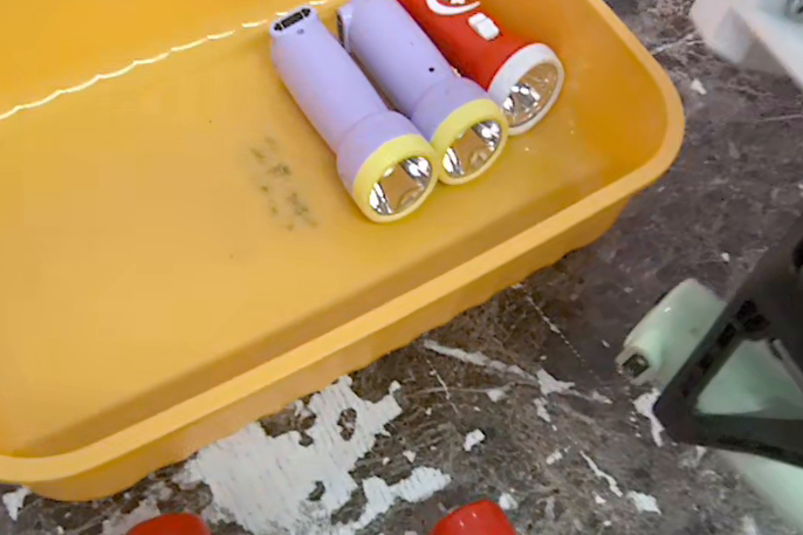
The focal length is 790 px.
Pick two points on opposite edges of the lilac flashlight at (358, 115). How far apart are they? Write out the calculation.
Real span ≈ 12.3 cm
Endpoints: (296, 9), (413, 209)
Span in pixels = √((413 - 296)² + (209 - 9)²) = 232 px
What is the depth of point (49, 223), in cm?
39.2
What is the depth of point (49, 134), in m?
0.416
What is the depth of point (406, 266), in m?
0.400
